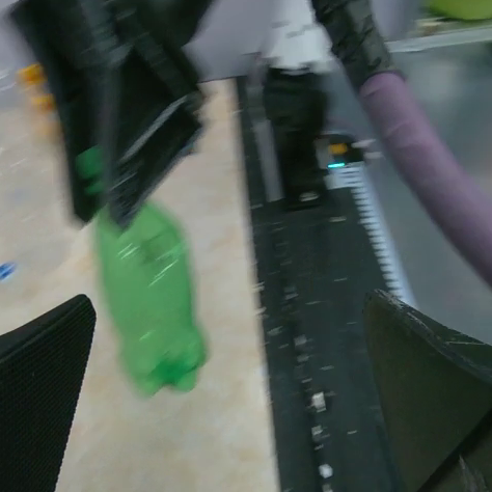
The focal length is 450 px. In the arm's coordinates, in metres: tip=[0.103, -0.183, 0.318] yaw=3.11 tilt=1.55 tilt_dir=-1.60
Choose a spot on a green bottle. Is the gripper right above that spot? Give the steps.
Green bottle: at (143, 250)
Spot straight below the gripper: (279, 490)
Offset right in the image ≈ -0.058 m
Offset up in the image ≈ 0.077 m
Image right, in the arm's axes = (cos(yaw), sin(yaw)) = (cos(3.11), sin(3.11)) = (-1.000, 0.032)
Image up, in the arm's axes = (-sin(yaw), cos(yaw)) = (-0.032, -1.000)
Move = offset right * image right + offset up * image up = -0.058 * (-1.000, 0.032) + 0.077 * (-0.032, -1.000) = (0.056, -0.079) m
Goal = tip + move = (0.103, -0.183) + (0.056, -0.079) = (0.159, -0.262) m
Length of the move = sqrt(0.056^2 + (-0.079)^2) = 0.097 m
Lined up (within 0.02 m)? 0.097 >= 0.02, so no
